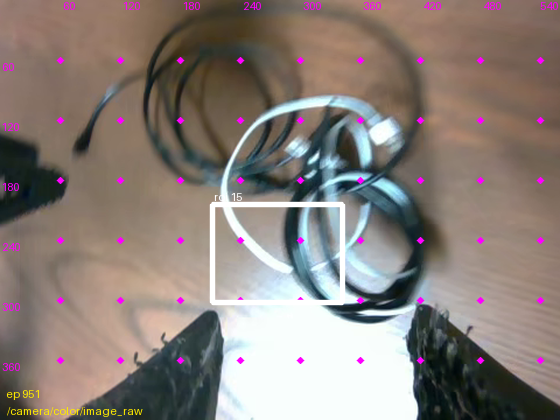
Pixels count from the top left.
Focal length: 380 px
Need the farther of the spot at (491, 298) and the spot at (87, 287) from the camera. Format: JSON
{"estimate": "spot at (87, 287)"}
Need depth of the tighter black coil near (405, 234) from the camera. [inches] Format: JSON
{"estimate_in": 10.1}
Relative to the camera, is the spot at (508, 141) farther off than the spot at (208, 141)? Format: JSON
{"estimate": false}
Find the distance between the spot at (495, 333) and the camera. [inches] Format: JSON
{"estimate_in": 9.1}
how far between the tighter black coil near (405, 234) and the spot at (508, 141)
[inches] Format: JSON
{"estimate_in": 3.5}
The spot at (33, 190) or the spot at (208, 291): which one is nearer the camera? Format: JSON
{"estimate": "spot at (33, 190)"}
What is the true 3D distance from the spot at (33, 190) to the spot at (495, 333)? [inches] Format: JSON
{"estimate_in": 10.7}
